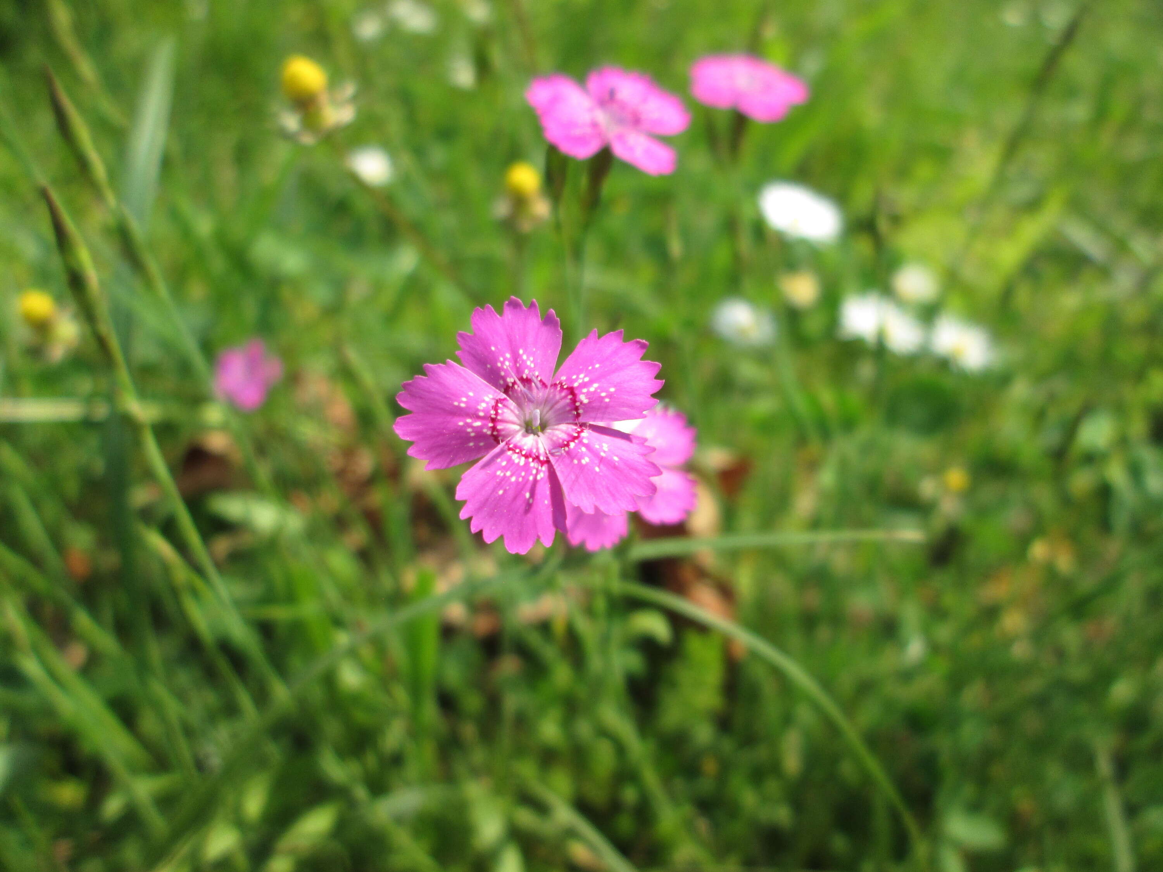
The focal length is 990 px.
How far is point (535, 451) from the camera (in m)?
0.077
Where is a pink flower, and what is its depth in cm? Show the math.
Location: (533, 424)
Opposite edges: (398, 397), (651, 450)
Size in the image = sqrt((651 - 398)^2 + (450 - 397)^2) = 258 px
Actual size ≈ 2.0 cm
Depth = focal length * actual size / size in the image = 990 * 2.0 / 258 = 7.7 cm
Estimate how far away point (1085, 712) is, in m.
0.122
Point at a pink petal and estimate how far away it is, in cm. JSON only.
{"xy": [452, 415], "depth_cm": 7.6}
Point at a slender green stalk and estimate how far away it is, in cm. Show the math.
Location: (135, 415)
Opposite edges: (41, 188), (275, 687)
Size in the image = sqrt((275 - 41)^2 + (687 - 188)^2) = 551 px
Actual size ≈ 4.8 cm
Depth = focal length * actual size / size in the image = 990 * 4.8 / 551 = 8.6 cm
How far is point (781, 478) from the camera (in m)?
0.163
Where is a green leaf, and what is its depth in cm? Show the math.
Location: (256, 514)
Opposite edges: (206, 500), (305, 526)
Size in the image = sqrt((305 - 206)^2 + (526 - 500)^2) = 102 px
Actual size ≈ 1.4 cm
Depth = focal length * actual size / size in the image = 990 * 1.4 / 102 = 13.6 cm
